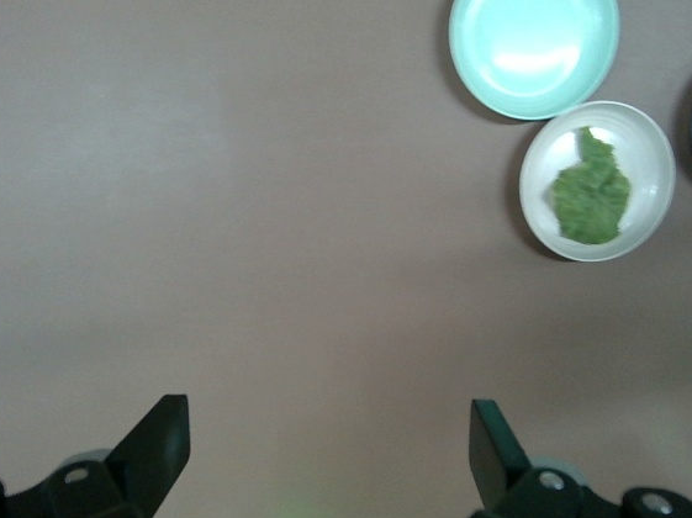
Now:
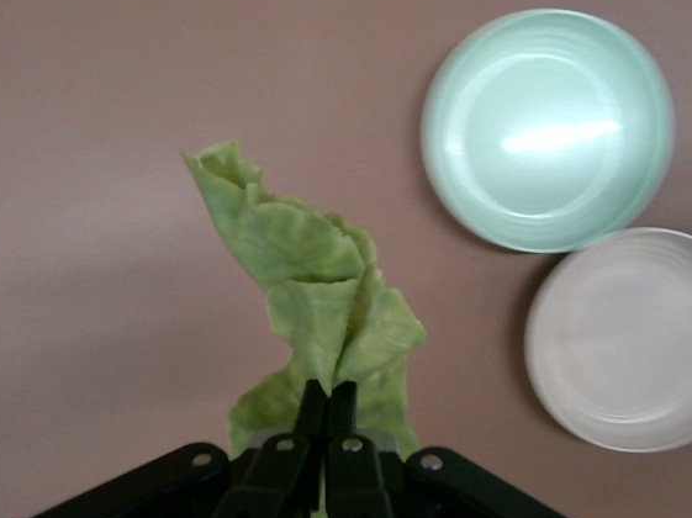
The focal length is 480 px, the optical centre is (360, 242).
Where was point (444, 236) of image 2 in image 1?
[461, 108]
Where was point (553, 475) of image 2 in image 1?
[534, 284]
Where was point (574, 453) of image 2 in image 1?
[549, 267]
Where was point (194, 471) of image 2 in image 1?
on the gripper
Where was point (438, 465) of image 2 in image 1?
on the gripper
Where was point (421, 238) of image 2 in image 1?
[444, 110]
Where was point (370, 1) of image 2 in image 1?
out of view
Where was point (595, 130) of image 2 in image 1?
[567, 31]
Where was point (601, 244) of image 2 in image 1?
[570, 112]
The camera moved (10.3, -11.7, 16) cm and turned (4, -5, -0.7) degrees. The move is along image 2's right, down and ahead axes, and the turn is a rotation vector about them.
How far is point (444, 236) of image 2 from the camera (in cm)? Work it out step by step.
Match in image 1: (461, 108)
Lens distortion: small
Corrected for the turn = (461, 108) rotated by (-4, 5, 0.7) degrees = (505, 142)
Disparity in y = 142 - 236 = -94 px
Pixels from centre = 142 - 242 = -100 px
Depth = (focal length · move down - pixels from centre · move ahead) / disparity = (480 · (-11.7) - (-100) · 16) / (-94) = (-5616 - (-1600)) / (-94) = -4016 / (-94) = 42.7 cm
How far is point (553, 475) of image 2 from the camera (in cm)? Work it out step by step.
Match in image 1: (534, 284)
Lens distortion: small
Corrected for the turn = (534, 284) rotated by (-4, 5, 0.7) degrees = (584, 323)
Disparity in y = 323 - 475 = -152 px
Pixels from centre = 323 - 242 = 81 px
Depth = (focal length · move down - pixels from centre · move ahead) / disparity = (480 · (-11.7) - 81 · 16) / (-152) = (-5616 - 1296) / (-152) = -6912 / (-152) = 45.5 cm
